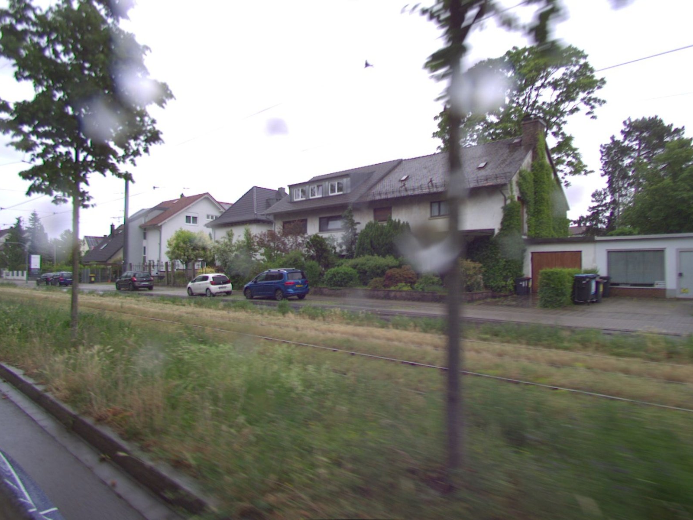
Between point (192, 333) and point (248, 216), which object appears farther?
point (248, 216)

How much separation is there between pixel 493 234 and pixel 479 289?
4.24 m

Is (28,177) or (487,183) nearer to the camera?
(28,177)

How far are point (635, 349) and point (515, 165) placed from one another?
1890 centimetres

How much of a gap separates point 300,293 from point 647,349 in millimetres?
17526

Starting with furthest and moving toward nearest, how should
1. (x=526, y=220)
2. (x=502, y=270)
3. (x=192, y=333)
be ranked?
1. (x=526, y=220)
2. (x=502, y=270)
3. (x=192, y=333)

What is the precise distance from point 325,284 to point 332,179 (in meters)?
9.28

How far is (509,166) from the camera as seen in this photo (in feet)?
84.0

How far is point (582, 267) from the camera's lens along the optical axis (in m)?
23.0

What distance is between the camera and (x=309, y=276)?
27671 millimetres

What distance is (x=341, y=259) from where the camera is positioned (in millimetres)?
35895

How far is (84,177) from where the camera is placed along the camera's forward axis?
295 inches

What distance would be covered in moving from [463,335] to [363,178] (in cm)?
2490

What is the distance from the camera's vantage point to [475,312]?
17624 mm

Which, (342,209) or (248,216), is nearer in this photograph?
(342,209)

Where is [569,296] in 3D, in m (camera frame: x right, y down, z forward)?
(9.23, 1.48, 17.70)

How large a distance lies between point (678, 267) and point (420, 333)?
16419 mm

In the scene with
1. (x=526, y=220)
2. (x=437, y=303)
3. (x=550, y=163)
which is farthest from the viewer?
(x=550, y=163)

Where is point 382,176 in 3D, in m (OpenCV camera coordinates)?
(2.82, -6.45, 34.09)

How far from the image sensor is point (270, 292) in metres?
24.1

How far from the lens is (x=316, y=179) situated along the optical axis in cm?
4219

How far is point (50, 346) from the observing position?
6.94 metres

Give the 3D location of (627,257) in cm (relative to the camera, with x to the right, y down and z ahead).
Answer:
(1427, -13, 2163)
